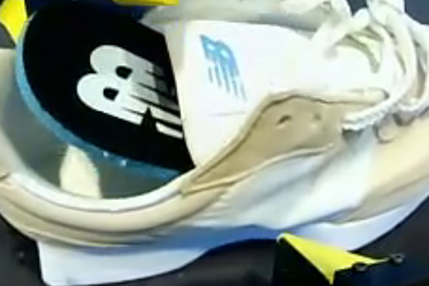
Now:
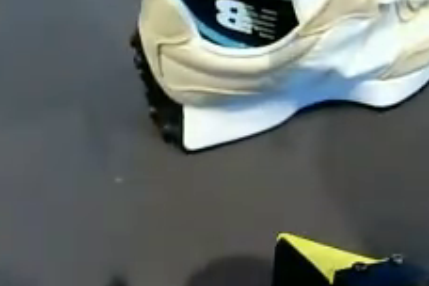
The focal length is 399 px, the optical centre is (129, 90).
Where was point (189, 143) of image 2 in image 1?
[49, 281]
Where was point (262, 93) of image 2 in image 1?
[139, 245]
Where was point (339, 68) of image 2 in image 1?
[264, 223]
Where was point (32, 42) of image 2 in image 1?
out of view
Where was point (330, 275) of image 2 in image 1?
on the gripper
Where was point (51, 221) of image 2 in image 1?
out of view
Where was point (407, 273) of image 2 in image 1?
on the gripper
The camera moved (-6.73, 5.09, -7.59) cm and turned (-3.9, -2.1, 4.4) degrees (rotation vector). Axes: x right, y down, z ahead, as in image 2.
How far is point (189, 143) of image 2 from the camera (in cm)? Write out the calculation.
Match in image 1: (49, 281)
Lens distortion: too large to triangulate
Depth ~ 27.1 cm
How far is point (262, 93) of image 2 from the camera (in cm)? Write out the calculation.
Match in image 1: (139, 245)
Lens distortion: too large to triangulate
Depth ~ 23.7 cm
